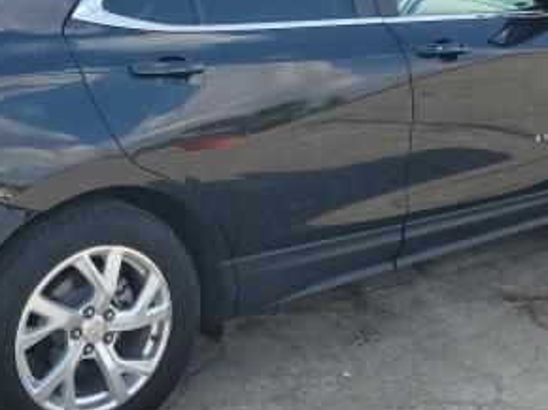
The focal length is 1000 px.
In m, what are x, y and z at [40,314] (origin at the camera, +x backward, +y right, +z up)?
(-3.02, -0.71, -0.33)

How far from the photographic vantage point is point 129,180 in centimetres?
307

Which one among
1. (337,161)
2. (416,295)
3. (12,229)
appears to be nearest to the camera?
(12,229)

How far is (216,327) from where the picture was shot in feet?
11.7

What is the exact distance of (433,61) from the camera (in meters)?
3.82

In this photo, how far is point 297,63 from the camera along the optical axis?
344 centimetres

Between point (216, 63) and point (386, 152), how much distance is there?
2.67 feet

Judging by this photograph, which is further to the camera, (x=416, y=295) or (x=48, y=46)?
(x=416, y=295)

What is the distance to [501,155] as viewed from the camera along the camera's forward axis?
416 centimetres

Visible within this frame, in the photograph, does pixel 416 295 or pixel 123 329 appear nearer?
pixel 123 329

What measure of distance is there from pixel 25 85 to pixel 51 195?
0.33 meters

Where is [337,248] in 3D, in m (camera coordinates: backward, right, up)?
(-3.72, 0.23, -0.16)

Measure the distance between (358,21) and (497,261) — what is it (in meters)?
1.69

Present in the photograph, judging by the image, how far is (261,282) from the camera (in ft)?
11.6

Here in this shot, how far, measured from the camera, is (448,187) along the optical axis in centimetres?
401

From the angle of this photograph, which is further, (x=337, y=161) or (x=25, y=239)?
(x=337, y=161)

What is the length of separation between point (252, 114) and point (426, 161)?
2.85 feet

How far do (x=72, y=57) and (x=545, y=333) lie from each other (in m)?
2.24

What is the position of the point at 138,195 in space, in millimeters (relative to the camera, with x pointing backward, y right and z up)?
(-3197, -433, 30)

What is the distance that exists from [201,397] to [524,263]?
1.92m

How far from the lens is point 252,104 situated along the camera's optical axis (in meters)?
3.32

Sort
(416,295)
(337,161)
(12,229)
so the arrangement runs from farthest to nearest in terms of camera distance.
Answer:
(416,295)
(337,161)
(12,229)

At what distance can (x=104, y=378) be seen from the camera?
3225mm
